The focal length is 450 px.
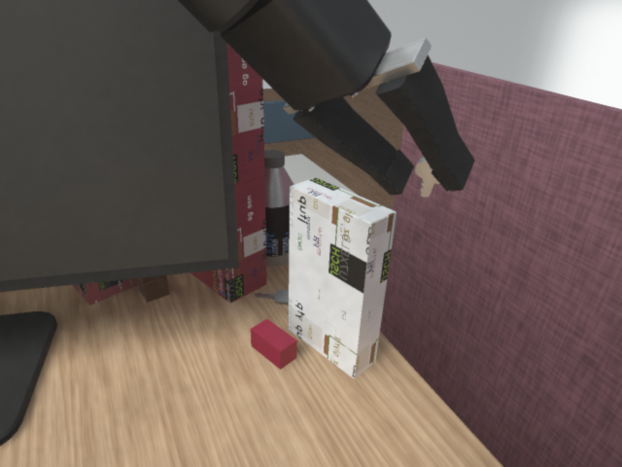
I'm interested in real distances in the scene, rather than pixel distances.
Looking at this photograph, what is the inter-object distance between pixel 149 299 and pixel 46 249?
0.169m

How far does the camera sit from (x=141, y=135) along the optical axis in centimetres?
34.1

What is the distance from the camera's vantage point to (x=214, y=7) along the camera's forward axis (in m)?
0.185

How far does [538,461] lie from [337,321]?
600mm

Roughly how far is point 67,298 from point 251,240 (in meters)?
0.226

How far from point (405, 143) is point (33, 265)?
73.7 cm

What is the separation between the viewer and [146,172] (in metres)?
0.356

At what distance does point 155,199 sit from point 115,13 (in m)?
0.137

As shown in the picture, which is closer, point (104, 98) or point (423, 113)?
point (423, 113)

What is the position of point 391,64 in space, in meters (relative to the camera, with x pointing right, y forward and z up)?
(0.037, 0.207, 0.077)

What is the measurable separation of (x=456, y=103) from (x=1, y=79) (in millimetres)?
681

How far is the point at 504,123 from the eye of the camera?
2.318 feet

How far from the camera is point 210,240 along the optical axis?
15.68 inches

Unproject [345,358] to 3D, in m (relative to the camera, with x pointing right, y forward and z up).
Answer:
(0.033, 0.432, -0.119)

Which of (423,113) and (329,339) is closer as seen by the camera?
(423,113)

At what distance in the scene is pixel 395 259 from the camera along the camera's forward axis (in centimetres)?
105.4

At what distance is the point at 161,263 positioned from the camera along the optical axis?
1.305 feet

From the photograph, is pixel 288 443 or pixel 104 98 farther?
pixel 288 443

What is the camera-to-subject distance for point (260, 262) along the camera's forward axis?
53.8 centimetres

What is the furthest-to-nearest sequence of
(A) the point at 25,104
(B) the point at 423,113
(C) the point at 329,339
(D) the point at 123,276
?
1. (C) the point at 329,339
2. (D) the point at 123,276
3. (A) the point at 25,104
4. (B) the point at 423,113

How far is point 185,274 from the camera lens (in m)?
0.574

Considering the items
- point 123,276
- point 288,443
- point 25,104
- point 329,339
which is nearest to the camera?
point 25,104

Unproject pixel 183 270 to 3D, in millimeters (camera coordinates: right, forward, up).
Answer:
(-115, 407, -34)
